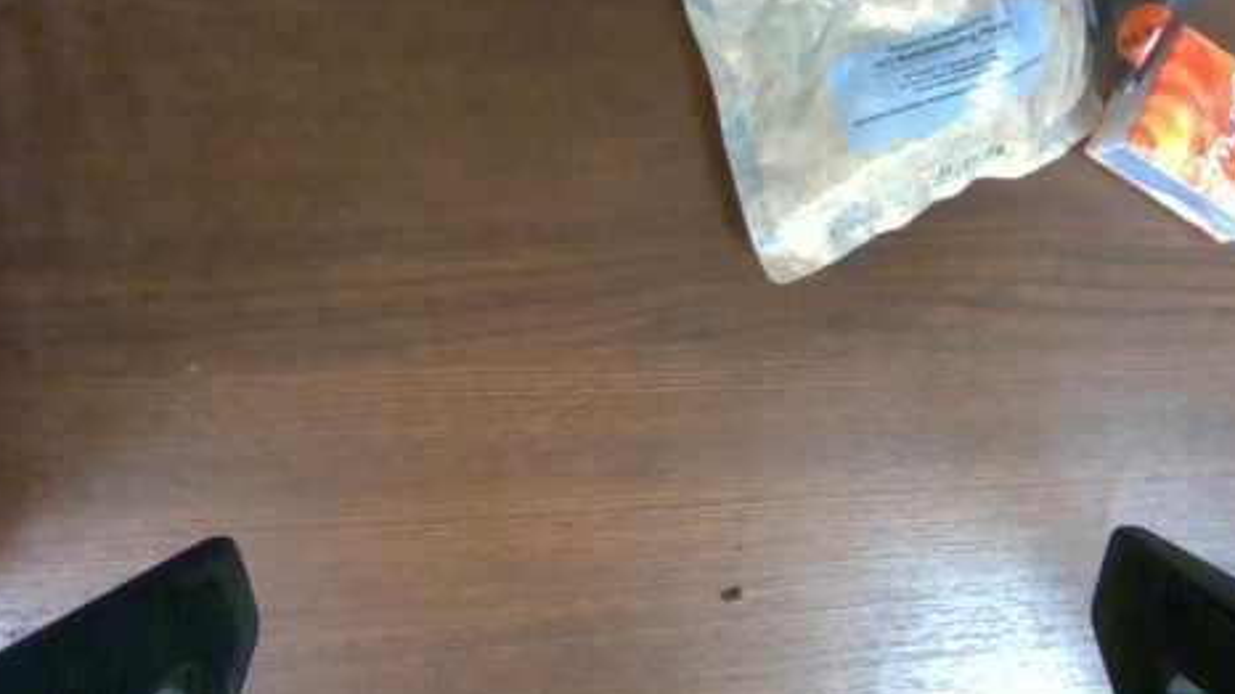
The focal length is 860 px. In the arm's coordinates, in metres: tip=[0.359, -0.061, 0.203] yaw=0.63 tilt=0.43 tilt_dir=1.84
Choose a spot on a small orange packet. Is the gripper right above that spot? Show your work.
Small orange packet: at (1204, 133)
Where the gripper would land: (580, 340)
Offset right in the image ≈ 0.222 m
Offset up in the image ≈ 0.077 m
Image right, in the arm's axes = (cos(yaw), sin(yaw)) = (cos(0.63), sin(0.63)) = (0.808, 0.589)
Image up, in the arm's axes = (-sin(yaw), cos(yaw)) = (-0.589, 0.808)
Move = offset right · image right + offset up · image up = 0.222 · (0.808, 0.589) + 0.077 · (-0.589, 0.808) = (0.134, 0.193) m
Goal = tip + move = (0.359, -0.061) + (0.134, 0.193) = (0.493, 0.132) m
Length of the move = √(0.134² + 0.193²) = 0.235 m
Lined up (within 0.02 m)? 0.235 ≥ 0.02, so no
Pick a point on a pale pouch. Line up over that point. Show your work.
Pale pouch: at (886, 22)
Where the gripper would land: (580, 340)
Offset right in the image ≈ 0.098 m
Offset up in the image ≈ 0.109 m
Image right, in the arm's axes = (cos(yaw), sin(yaw)) = (cos(0.63), sin(0.63)) = (0.808, 0.589)
Image up, in the arm's axes = (-sin(yaw), cos(yaw)) = (-0.589, 0.808)
Move = offset right · image right + offset up · image up = 0.098 · (0.808, 0.589) + 0.109 · (-0.589, 0.808) = (0.015, 0.146) m
Goal = tip + move = (0.359, -0.061) + (0.015, 0.146) = (0.374, 0.085) m
Length of the move = √(0.015² + 0.146²) = 0.147 m
Lined up before moving (within 0.02 m)? 0.147 ≥ 0.02, so no
